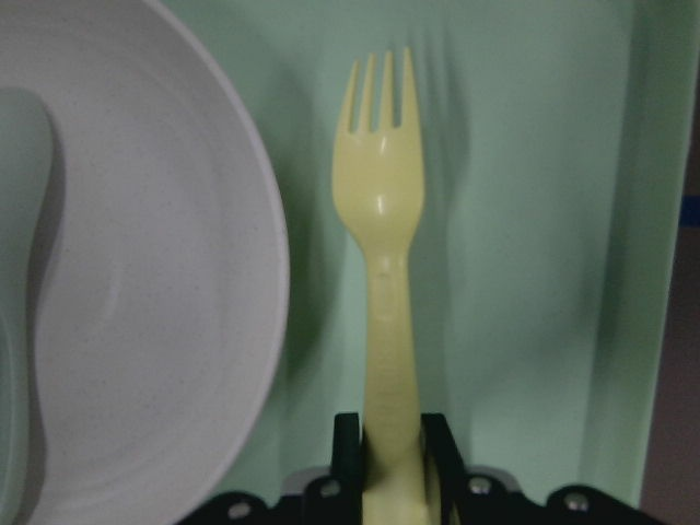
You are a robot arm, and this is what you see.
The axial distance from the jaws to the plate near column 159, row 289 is 2.1 centimeters.
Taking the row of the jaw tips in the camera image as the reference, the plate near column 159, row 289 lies above it.
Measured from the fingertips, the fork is 9.0 centimeters away.
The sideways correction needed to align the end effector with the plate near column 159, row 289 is 8.0 centimeters to the left.
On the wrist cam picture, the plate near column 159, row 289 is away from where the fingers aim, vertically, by 4.7 centimeters up.
